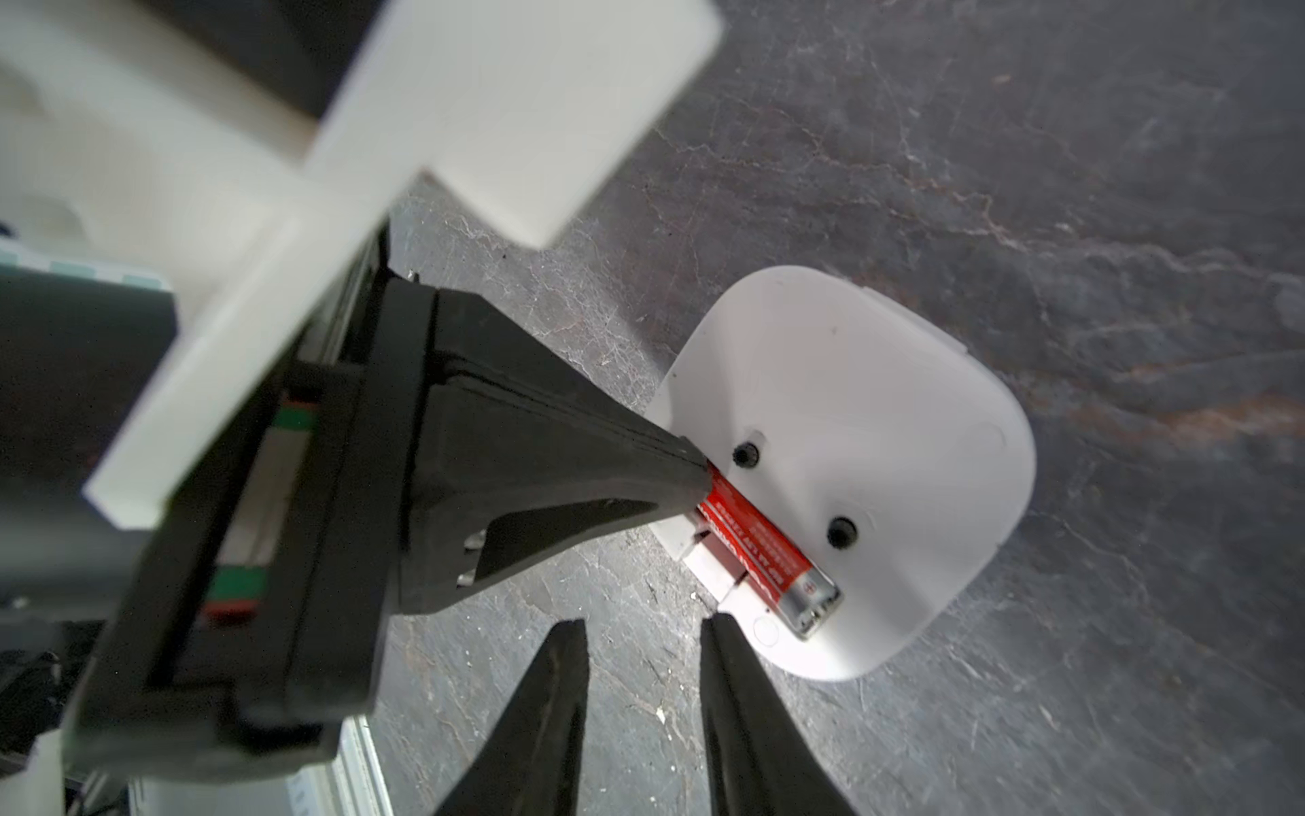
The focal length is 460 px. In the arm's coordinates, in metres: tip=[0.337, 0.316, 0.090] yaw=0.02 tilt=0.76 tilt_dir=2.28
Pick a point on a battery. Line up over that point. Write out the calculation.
Battery: at (795, 587)
Spot straight below the gripper: (723, 596)
Gap right in the picture ≈ 0.022 m
Gap up in the picture ≈ 0.008 m
Picture right, in the arm's axes = (cos(yaw), sin(yaw)) = (cos(0.02), sin(0.02)) = (1.000, 0.020)
Picture up, in the arm's axes = (-sin(yaw), cos(yaw)) = (-0.020, 1.000)
Move = gap right × picture right + gap up × picture up = 0.022 × (1.000, 0.020) + 0.008 × (-0.020, 1.000) = (0.022, 0.008) m
New position = tip + move = (0.337, 0.316) + (0.022, 0.008) = (0.359, 0.324) m
Length of the move = √(0.022² + 0.008²) = 0.023 m
Lined up to begin with (within 0.02 m)? 0.023 ≥ 0.02, so no
